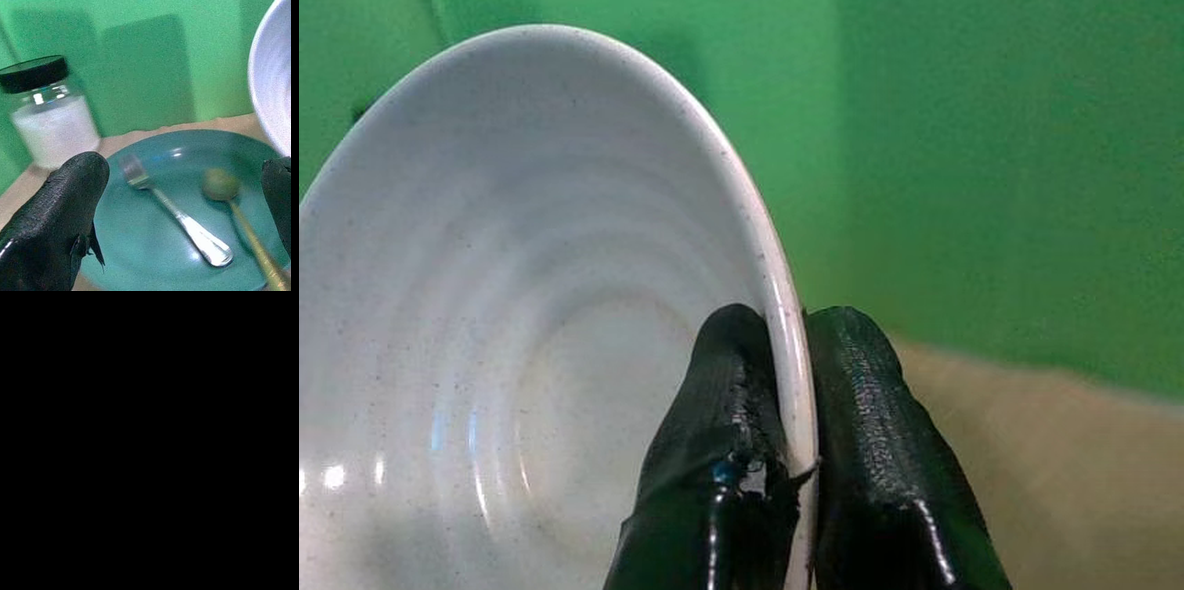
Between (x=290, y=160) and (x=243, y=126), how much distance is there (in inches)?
11.85

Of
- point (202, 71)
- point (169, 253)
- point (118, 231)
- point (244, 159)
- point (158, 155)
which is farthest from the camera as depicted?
point (202, 71)

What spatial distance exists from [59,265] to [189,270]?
0.14m

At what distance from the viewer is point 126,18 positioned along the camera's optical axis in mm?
351

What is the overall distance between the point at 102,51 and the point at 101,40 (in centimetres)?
1.6

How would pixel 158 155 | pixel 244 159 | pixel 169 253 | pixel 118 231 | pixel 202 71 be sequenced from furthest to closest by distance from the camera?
pixel 202 71, pixel 158 155, pixel 244 159, pixel 118 231, pixel 169 253

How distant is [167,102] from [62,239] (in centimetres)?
35.3

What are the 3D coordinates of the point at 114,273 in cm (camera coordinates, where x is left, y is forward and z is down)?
(2.2, 18.1, 9.3)

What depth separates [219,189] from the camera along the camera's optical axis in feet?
0.79

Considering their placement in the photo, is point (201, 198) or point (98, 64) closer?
point (201, 198)

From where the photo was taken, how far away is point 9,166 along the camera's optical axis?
36.5cm

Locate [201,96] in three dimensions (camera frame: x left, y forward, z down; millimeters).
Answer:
(-89, 394, -78)

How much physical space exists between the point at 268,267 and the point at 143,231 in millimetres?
114

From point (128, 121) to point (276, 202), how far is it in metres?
0.35

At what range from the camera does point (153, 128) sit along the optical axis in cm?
42.7

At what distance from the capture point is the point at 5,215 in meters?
0.31

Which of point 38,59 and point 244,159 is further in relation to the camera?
point 38,59

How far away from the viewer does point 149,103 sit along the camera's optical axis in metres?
0.41

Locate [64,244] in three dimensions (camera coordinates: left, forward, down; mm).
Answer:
(22, 68, 27)

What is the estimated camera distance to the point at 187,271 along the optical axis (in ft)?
0.60

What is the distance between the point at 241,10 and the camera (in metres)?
0.33

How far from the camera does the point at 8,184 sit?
1.185 ft
